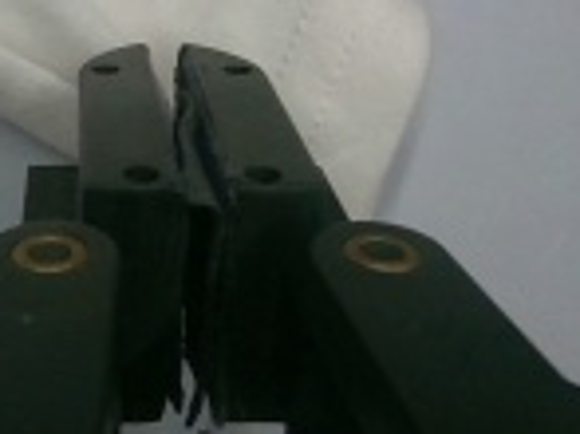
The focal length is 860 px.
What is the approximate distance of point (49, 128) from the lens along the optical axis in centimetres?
9.2

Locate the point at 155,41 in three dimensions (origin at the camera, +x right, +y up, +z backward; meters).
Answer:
(-0.017, 0.022, -0.107)

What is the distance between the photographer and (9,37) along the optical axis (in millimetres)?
96

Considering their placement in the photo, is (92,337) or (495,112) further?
(495,112)

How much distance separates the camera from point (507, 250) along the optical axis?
0.416 ft

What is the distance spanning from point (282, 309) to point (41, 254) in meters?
0.03

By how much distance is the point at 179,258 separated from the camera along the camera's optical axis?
0.09 m

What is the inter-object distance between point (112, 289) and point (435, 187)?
0.06 m

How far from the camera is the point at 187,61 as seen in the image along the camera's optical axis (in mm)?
102

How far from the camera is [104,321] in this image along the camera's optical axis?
0.07 metres

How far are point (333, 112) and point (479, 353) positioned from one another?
0.154ft

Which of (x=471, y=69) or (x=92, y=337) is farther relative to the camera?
(x=471, y=69)

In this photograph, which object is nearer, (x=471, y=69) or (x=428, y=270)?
(x=428, y=270)

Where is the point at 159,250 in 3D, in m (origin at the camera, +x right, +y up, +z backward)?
(-0.013, -0.003, -0.083)

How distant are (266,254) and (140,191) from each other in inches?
0.54

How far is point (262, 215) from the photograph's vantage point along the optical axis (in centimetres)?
8.3

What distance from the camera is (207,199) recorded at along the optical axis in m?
0.09

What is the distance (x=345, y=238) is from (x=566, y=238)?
2.44 inches

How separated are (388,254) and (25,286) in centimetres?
3.2

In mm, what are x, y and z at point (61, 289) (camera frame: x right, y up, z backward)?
(-19, -6, -70)

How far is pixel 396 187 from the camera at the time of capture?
11.6cm
